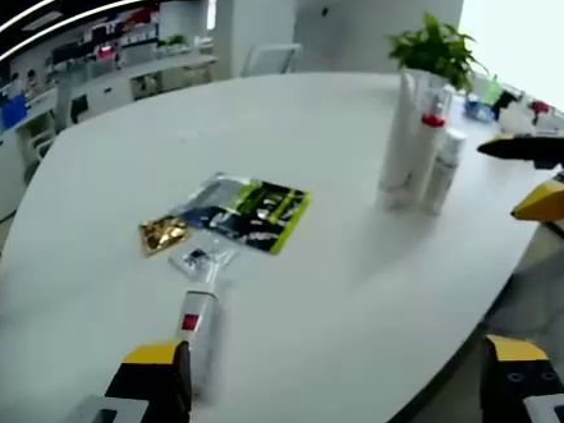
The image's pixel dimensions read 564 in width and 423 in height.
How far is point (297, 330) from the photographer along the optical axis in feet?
0.72

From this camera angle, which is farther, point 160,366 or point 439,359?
point 439,359

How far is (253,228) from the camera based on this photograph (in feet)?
1.06

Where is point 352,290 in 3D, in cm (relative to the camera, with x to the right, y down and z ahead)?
(6.8, 7.8, 25.0)

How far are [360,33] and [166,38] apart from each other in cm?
367.2

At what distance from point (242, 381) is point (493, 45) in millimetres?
2567

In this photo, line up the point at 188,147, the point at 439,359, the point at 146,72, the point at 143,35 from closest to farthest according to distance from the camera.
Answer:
1. the point at 439,359
2. the point at 188,147
3. the point at 146,72
4. the point at 143,35

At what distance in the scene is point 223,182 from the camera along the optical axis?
40.1cm

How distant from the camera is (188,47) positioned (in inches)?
159.10

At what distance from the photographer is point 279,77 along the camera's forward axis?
1122mm

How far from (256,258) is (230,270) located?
0.03 meters

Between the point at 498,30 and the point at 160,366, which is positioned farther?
the point at 498,30

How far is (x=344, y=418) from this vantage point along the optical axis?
0.15 meters

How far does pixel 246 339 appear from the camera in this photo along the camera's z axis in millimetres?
213

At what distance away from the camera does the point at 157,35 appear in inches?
156.59

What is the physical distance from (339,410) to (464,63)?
1.11 m

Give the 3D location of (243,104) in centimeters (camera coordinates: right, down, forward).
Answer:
(-11.9, -31.1, 74.2)
